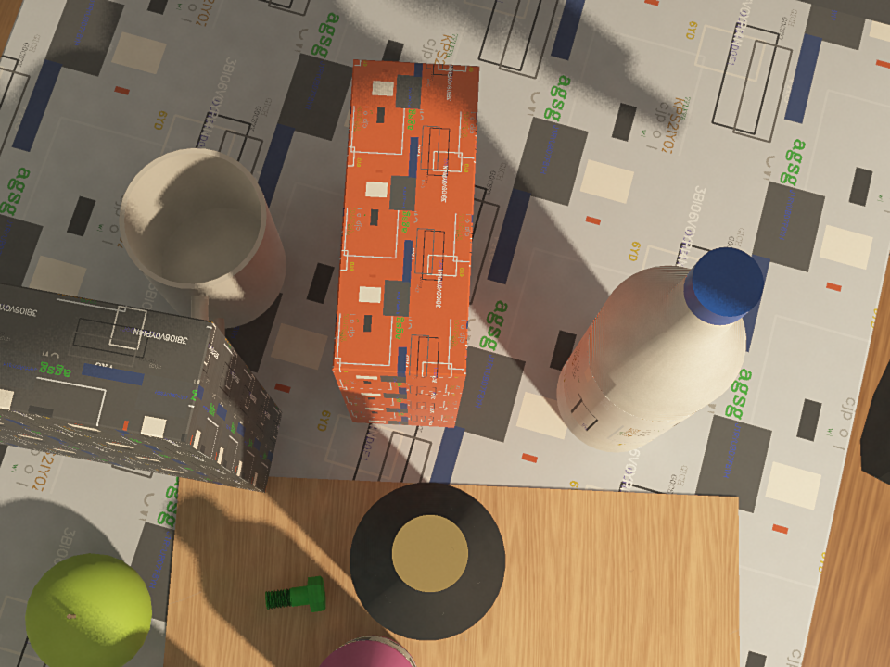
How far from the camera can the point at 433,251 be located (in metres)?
0.618

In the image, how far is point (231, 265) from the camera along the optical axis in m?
0.812

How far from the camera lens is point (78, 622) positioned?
70.1 cm

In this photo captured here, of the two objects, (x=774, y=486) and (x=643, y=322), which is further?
(x=774, y=486)

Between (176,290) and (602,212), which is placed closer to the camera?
(176,290)

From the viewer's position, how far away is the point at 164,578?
77.3 cm

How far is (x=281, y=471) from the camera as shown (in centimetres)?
78.9

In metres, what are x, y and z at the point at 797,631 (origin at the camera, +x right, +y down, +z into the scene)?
(0.223, 0.189, 0.775)

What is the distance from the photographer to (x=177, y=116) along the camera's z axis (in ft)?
2.746

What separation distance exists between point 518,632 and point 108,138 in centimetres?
42.8

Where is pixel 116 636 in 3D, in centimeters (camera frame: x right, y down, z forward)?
(-19.0, 17.6, 70.8)

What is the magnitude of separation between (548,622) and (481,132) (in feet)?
1.082

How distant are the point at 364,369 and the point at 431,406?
0.112 meters

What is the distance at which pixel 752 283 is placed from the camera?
509mm

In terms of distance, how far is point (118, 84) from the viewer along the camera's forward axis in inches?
33.10

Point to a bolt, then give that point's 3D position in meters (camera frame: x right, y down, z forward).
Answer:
(299,596), at (-0.090, 0.162, 0.756)

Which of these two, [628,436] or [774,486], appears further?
[774,486]

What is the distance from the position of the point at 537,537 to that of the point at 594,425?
0.320 feet
